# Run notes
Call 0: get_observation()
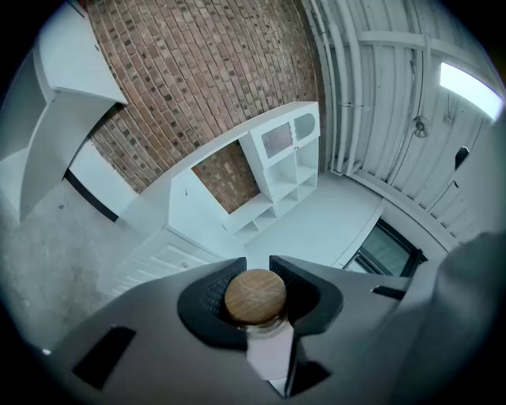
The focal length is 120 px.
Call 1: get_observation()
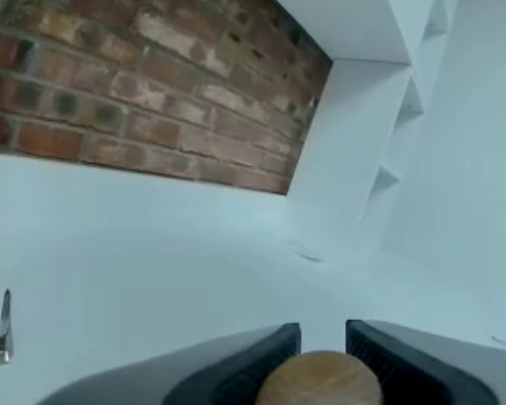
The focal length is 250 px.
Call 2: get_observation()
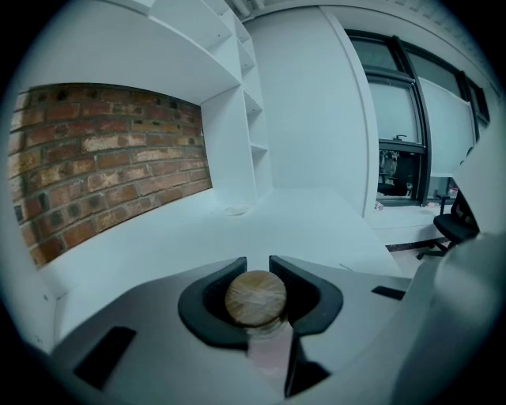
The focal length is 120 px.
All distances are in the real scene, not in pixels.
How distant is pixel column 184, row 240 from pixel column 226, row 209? around 8.7 in
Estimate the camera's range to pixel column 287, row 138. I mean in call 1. around 28.5 in
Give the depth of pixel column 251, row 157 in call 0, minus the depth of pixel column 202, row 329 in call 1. 25.3 in
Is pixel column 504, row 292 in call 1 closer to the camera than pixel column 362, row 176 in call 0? yes
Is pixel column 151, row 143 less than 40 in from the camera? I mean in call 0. yes
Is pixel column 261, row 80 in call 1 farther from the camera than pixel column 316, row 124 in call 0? no
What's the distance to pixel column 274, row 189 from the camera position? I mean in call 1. around 30.3 in
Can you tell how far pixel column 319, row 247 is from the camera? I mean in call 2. around 8.3 in
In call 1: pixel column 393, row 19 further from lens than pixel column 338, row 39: no
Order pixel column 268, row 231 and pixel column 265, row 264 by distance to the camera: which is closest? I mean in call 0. pixel column 265, row 264
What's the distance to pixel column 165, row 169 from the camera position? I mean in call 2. around 16.2 in
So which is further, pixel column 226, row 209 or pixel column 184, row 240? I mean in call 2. pixel column 226, row 209
